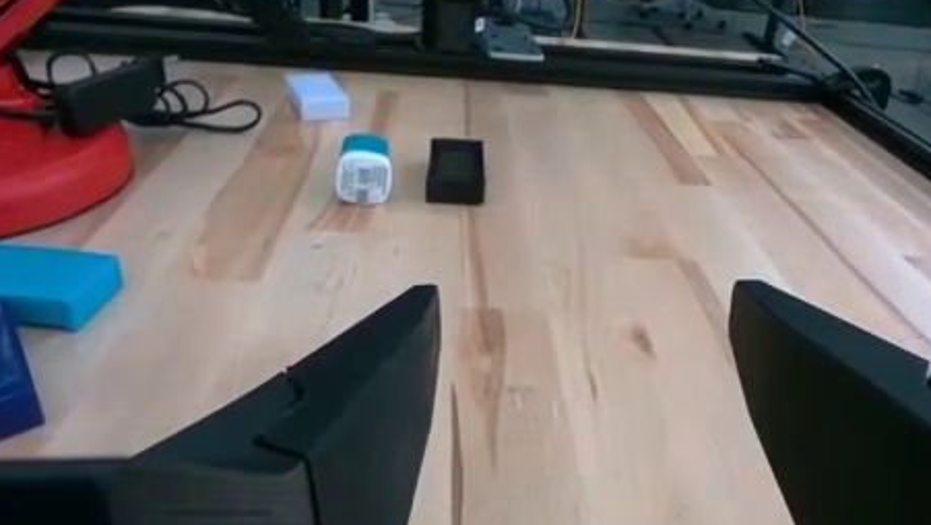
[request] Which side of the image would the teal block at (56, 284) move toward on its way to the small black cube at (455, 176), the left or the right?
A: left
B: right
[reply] B: right
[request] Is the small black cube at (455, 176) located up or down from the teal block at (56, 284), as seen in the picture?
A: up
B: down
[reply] A: up
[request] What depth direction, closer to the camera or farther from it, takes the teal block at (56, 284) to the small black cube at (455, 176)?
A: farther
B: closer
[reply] A: farther
